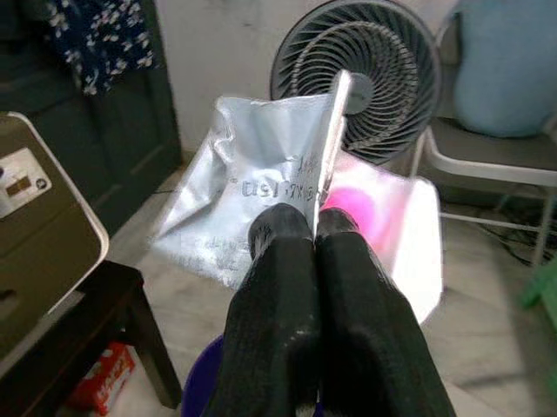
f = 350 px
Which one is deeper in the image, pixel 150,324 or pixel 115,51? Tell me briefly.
That would be pixel 115,51.
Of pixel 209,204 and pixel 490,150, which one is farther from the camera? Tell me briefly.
Pixel 490,150, it's more distant.
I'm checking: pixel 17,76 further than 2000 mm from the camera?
No
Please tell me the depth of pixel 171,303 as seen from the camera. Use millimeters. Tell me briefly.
1027 mm.
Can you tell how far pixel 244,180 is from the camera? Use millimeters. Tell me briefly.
Its depth is about 130 mm.
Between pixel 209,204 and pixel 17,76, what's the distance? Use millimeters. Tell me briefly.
I get 990 mm.
